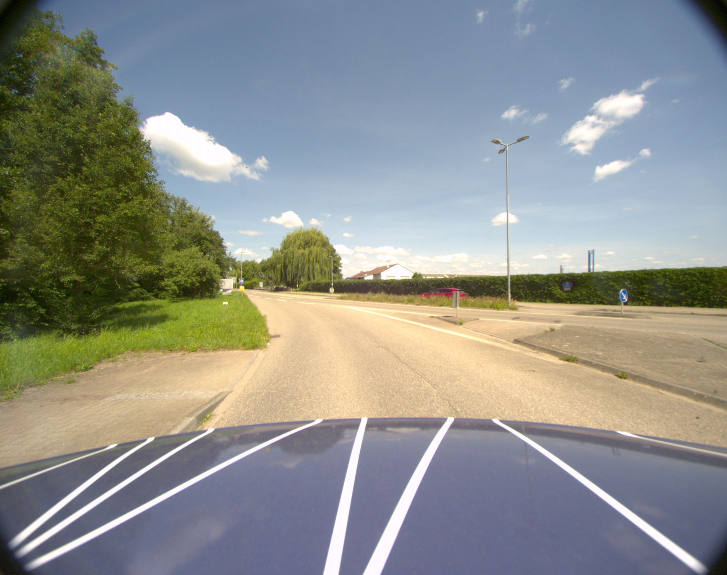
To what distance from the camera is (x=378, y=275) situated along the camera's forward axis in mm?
75916

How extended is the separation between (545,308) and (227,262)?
42.9 m

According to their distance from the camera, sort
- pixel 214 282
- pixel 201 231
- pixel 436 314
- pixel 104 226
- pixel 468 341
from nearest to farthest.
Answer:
pixel 468 341 → pixel 104 226 → pixel 436 314 → pixel 214 282 → pixel 201 231

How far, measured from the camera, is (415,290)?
31.0 metres

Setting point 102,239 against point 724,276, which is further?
point 724,276

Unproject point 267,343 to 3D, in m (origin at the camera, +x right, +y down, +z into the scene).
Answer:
(-3.04, 1.63, 7.92)

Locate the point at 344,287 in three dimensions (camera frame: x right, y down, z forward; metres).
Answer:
(-3.60, -0.44, 44.84)

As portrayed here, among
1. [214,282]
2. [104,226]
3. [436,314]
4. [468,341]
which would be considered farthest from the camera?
[214,282]

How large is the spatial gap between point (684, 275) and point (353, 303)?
73.3 ft

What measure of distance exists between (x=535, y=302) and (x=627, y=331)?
13.6 metres

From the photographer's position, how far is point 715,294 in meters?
15.5

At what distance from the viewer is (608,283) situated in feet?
61.0

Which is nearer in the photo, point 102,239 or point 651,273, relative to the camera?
point 102,239

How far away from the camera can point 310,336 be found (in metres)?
9.10

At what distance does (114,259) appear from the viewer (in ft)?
31.1

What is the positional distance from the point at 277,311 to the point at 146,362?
11702 millimetres

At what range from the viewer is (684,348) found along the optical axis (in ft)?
20.9

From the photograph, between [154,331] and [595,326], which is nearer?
[154,331]

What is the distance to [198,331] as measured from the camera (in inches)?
367

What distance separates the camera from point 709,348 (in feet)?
22.4

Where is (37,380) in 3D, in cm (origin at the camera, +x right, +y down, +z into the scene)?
(-528, 145, 412)

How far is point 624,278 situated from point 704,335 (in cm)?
1227

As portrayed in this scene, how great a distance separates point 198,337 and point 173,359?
2158 millimetres
